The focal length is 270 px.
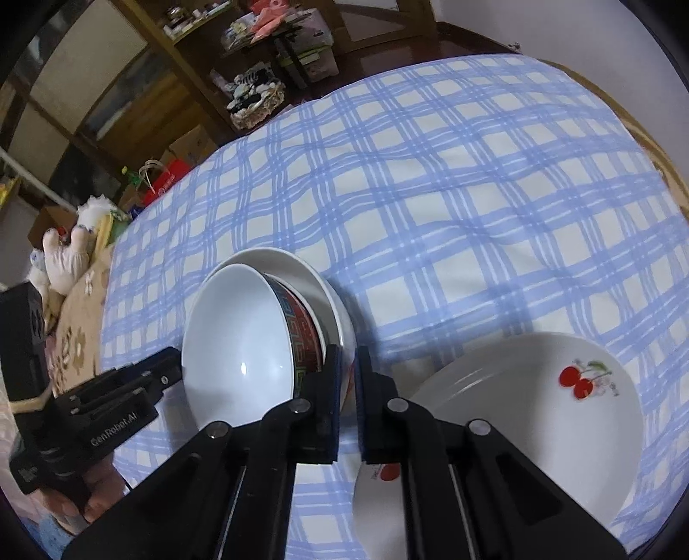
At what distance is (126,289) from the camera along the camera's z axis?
33.0 centimetres

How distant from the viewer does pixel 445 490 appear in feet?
0.144

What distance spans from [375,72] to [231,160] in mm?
1322

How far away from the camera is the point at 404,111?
0.243 meters

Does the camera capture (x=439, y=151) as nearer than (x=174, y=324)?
Yes

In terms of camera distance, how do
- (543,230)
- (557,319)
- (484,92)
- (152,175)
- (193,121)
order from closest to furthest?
(557,319)
(543,230)
(484,92)
(152,175)
(193,121)

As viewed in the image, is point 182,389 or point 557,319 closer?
point 557,319

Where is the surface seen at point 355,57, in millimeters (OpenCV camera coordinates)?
(79, -1492, 1259)

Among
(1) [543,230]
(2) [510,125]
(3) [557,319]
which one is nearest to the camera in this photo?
(3) [557,319]

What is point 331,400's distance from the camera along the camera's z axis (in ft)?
0.280

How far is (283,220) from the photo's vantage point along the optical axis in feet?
0.789

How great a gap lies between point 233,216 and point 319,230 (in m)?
0.123

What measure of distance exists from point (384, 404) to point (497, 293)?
0.378 ft

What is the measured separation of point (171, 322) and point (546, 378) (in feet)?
1.155

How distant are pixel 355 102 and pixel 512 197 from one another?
0.734ft

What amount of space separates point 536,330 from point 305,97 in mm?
1343

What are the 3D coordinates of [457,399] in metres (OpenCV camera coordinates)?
(0.062, 0.063, 0.127)

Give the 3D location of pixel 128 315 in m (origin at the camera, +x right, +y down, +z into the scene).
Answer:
(-0.331, 0.046, 0.307)

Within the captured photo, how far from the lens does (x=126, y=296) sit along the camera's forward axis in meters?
0.324

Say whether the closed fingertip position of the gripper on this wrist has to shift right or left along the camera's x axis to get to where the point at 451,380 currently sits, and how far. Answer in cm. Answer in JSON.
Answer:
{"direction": "right", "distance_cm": 5.5}

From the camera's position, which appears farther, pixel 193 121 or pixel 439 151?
pixel 193 121

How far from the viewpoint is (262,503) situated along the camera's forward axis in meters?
0.041

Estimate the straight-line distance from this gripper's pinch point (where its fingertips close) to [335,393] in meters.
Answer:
0.039

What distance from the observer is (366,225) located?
197 millimetres

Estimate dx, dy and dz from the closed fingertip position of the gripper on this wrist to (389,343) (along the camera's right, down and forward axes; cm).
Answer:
(2.9, 0.1, 4.0)

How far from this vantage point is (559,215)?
14.9cm

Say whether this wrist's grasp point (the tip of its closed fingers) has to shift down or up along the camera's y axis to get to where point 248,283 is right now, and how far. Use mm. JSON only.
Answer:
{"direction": "up", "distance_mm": 38}
